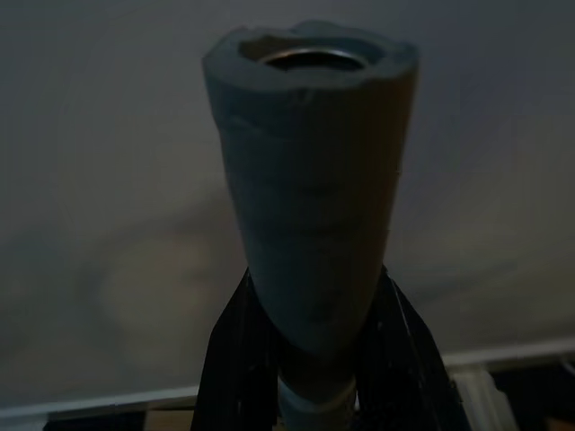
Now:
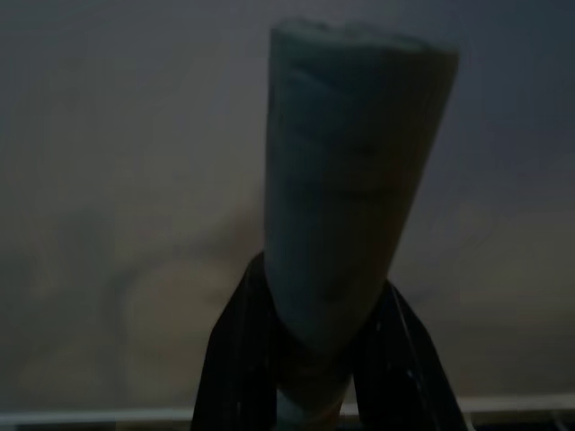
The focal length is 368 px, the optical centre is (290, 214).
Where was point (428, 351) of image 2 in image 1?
on the gripper
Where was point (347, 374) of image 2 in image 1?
on the gripper
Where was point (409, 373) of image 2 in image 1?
on the gripper
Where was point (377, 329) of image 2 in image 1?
on the gripper
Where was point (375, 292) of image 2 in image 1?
on the gripper
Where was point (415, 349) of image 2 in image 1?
on the gripper
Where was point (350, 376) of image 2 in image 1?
on the gripper
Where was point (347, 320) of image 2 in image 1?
on the gripper
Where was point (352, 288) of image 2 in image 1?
on the gripper
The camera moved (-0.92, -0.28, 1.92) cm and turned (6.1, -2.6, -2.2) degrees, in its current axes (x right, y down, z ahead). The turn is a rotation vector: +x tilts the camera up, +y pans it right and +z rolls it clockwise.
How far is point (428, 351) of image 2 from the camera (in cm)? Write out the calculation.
Match in image 1: it moves with the camera, so can't triangulate
Estimated depth ~ 6.7 cm
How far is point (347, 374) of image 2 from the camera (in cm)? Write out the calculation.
Match in image 1: it moves with the camera, so can't triangulate
Estimated depth ~ 8.3 cm
